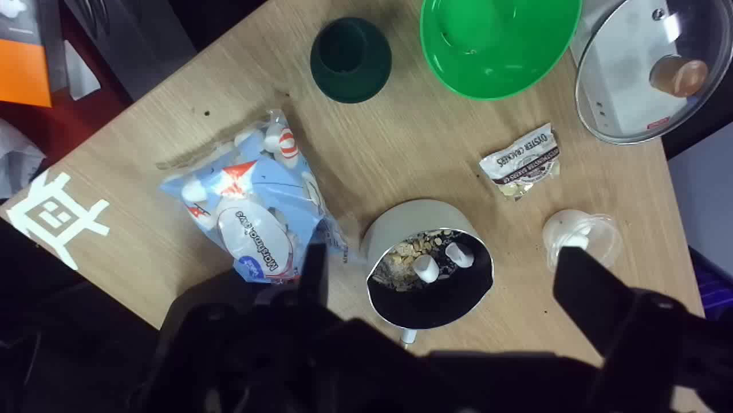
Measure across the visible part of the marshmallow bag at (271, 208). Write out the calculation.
Real span ≈ 13.1 cm
Opposite edges: (217, 244), (315, 179)
Span in pixels = √((315 - 217)² + (244 - 179)²) = 118 px
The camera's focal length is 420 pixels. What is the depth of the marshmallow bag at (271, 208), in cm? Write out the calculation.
Depth = focal length × real span / span in pixels = 420 × 13.1 / 118 = 46.6 cm
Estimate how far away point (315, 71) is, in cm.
41.1
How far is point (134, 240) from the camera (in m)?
0.526
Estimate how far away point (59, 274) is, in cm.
124.0
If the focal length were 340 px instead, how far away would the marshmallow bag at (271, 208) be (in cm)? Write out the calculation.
Depth = focal length × real span / span in pixels = 340 × 13.1 / 118 = 37.7 cm
